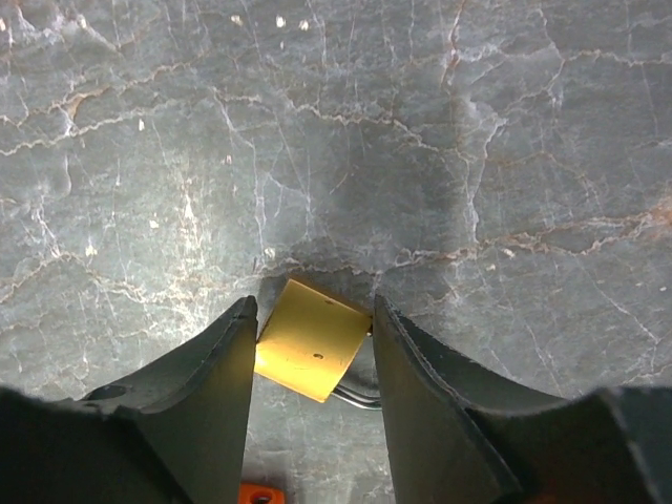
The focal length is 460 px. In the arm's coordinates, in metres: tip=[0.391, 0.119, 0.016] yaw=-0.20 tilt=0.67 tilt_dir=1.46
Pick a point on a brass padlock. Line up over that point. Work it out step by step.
Brass padlock: at (316, 330)
Spot straight below the gripper: (315, 305)
Error right in the picture ≈ 0.001 m
Error up in the picture ≈ -0.005 m
Picture right, in the arm's axes = (cos(yaw), sin(yaw)) = (cos(-0.20), sin(-0.20)) = (0.980, -0.199)
Picture up, in the arm's axes = (-sin(yaw), cos(yaw)) = (0.199, 0.980)
Move = error right × picture right + error up × picture up = 0.001 × (0.980, -0.199) + (-0.005) × (0.199, 0.980) = (0.000, -0.005) m
New position = tip + move = (0.391, 0.119) + (0.000, -0.005) = (0.391, 0.114) m
Length of the move = √(0.000² + (-0.005)²) = 0.005 m
Lined up to begin with (within 0.02 m)? 0.005 < 0.02, so yes
